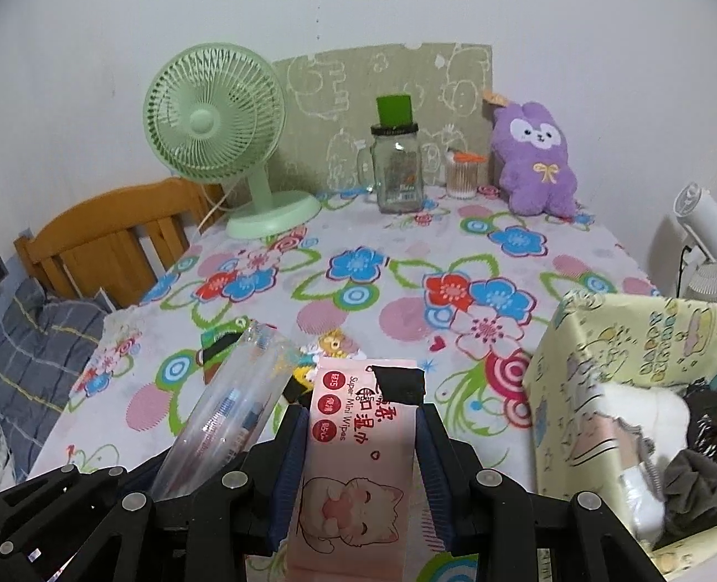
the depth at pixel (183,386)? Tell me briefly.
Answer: Pixel (183,386) has a depth from the camera of 28.2 centimeters.
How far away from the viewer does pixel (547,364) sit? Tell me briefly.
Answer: Measured from the camera, pixel (547,364) is 17.7 centimeters away.
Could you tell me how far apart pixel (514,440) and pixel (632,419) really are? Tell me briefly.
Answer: Taking depth into account, pixel (514,440) and pixel (632,419) are 8.6 centimeters apart.
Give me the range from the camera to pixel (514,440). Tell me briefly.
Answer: The distance from the camera to pixel (514,440) is 20.1 centimeters.
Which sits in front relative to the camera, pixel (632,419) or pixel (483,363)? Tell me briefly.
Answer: Measured from the camera, the closer of pixel (632,419) and pixel (483,363) is pixel (632,419).
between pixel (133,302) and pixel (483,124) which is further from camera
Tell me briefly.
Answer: Of pixel (133,302) and pixel (483,124), the more remote from the camera is pixel (133,302).
